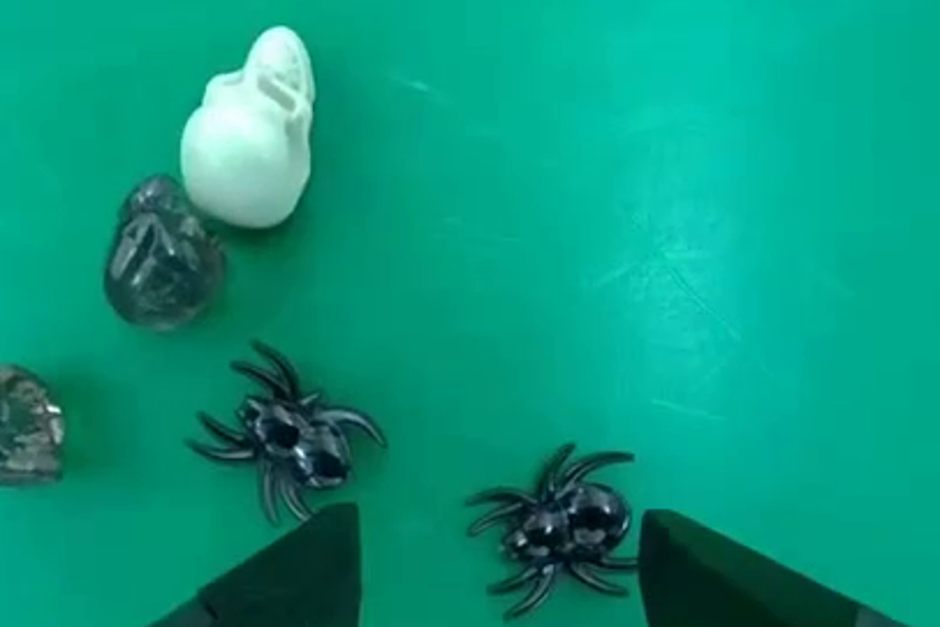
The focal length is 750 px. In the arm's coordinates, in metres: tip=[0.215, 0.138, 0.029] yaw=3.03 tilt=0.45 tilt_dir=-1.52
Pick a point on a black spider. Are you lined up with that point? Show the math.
Black spider: at (561, 528)
Where the gripper would land: (510, 530)
Gap right in the image ≈ 0.008 m
Gap up in the image ≈ 0.000 m
Image right, in the arm's axes = (cos(yaw), sin(yaw)) = (cos(3.03), sin(3.03)) = (-0.994, 0.111)
Image up, in the arm's axes = (-sin(yaw), cos(yaw)) = (-0.111, -0.994)
Move = gap right * image right + gap up * image up = 0.008 * (-0.994, 0.111) + 0.000 * (-0.111, -0.994) = (-0.008, 0.001) m
Goal = tip + move = (0.215, 0.138) + (-0.008, 0.001) = (0.207, 0.139) m
Distance to move = sqrt((-0.008)^2 + 0.001^2) = 0.008 m
Lined up (within 0.02 m)? 0.008 < 0.02, so yes
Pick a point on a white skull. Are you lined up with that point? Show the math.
White skull: at (255, 142)
Where the gripper would land: (510, 530)
Gap right in the image ≈ -0.037 m
Gap up in the image ≈ 0.058 m
Image right, in the arm's axes = (cos(yaw), sin(yaw)) = (cos(3.03), sin(3.03)) = (-0.994, 0.111)
Image up, in the arm's axes = (-sin(yaw), cos(yaw)) = (-0.111, -0.994)
Move = gap right * image right + gap up * image up = -0.037 * (-0.994, 0.111) + 0.058 * (-0.111, -0.994) = (0.030, -0.062) m
Goal = tip + move = (0.215, 0.138) + (0.030, -0.062) = (0.245, 0.076) m
Distance to move = sqrt(0.030^2 + (-0.062)^2) = 0.069 m
Lined up (within 0.02 m)? 0.069 >= 0.02, so no
